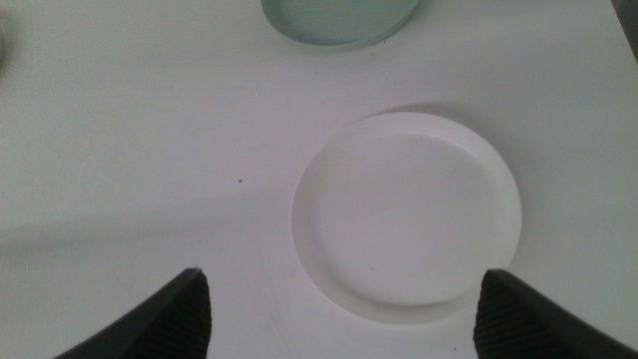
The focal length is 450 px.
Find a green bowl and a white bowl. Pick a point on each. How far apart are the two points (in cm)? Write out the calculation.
Green bowl: pixel (339, 19), depth: about 49.7 cm
White bowl: pixel (408, 211), depth: about 39.3 cm
Difference across the image: about 21.1 cm
Depth difference = 49.7 - 39.3 = 10.4 cm
Total distance = sqrt(difference across the image^2 + depth difference^2) = sqrt(21.1^2 + 10.4^2) = 23.5 cm
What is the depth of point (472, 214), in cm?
38.0
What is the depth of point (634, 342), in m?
0.32
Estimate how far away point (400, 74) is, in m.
0.45
